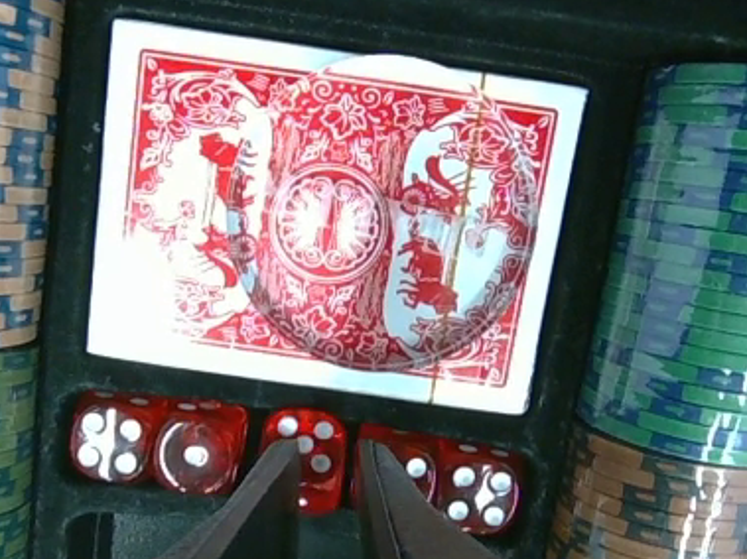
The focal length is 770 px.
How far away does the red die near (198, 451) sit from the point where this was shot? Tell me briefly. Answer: 16.2 cm or so.
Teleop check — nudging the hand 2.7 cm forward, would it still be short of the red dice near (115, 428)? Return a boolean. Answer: False
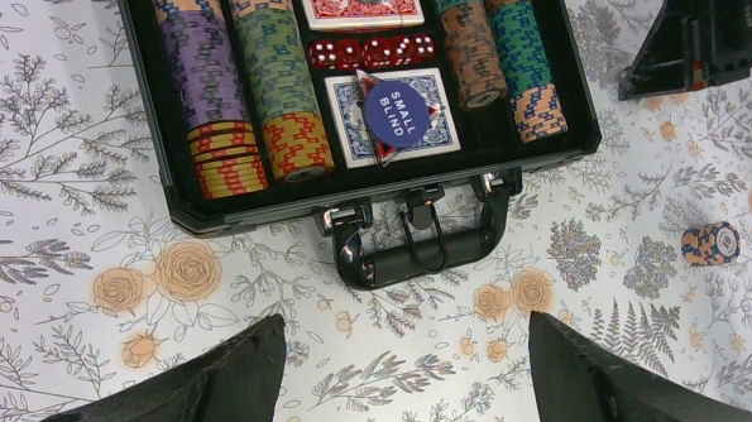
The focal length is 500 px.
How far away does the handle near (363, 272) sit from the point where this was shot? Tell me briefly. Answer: 33.6 cm or so.
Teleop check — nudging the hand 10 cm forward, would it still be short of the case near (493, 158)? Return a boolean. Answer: True
